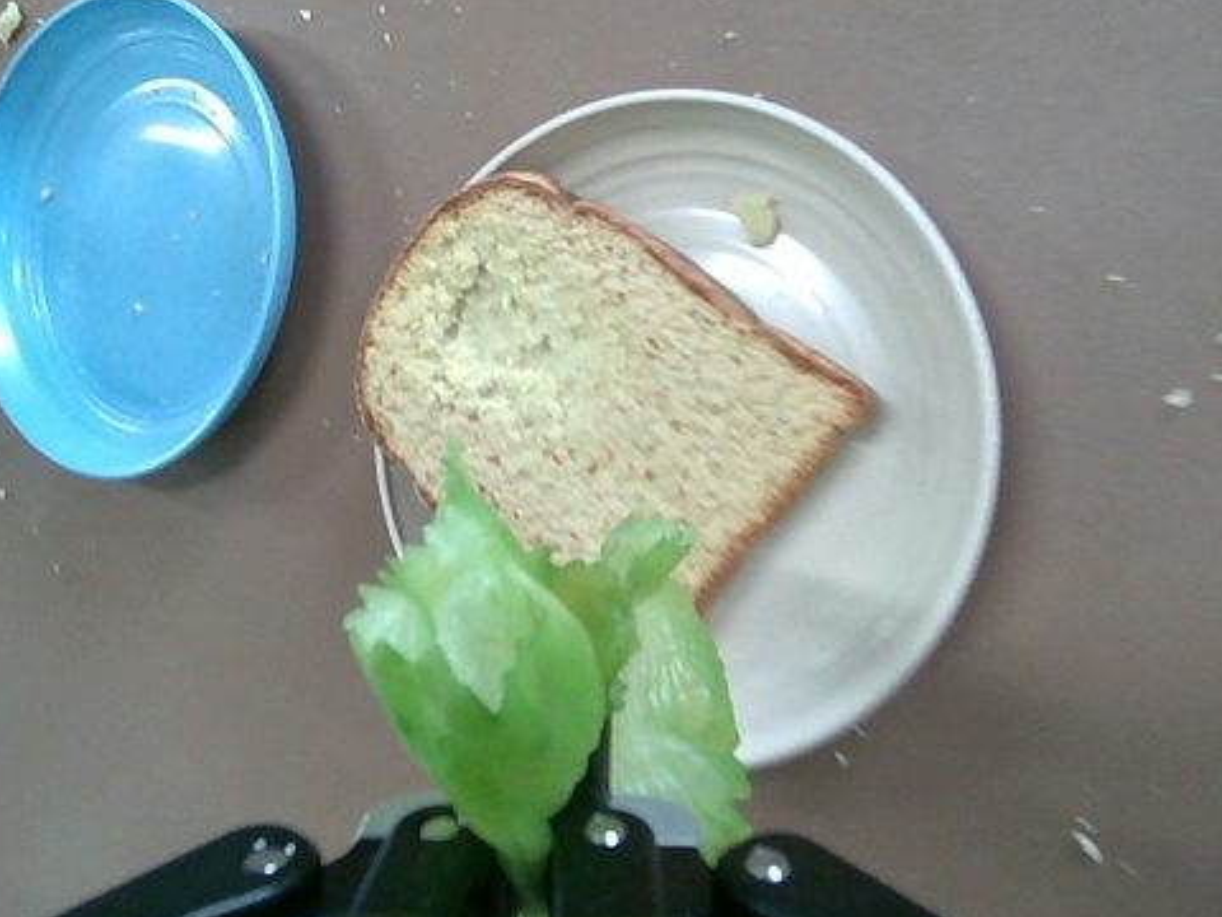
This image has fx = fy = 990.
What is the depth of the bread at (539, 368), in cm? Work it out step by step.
Real size ≈ 14.1 cm
Opposite edges: (393, 265), (768, 529)
Apparent size = √((768 − 393)² + (529 − 265)²) = 459 px
Distance = focal length × real size ÷ apparent size = 990 × 14.1 ÷ 459 = 30.4 cm
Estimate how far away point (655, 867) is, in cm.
11.0
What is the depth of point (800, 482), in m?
0.274
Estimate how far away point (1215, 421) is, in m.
0.245
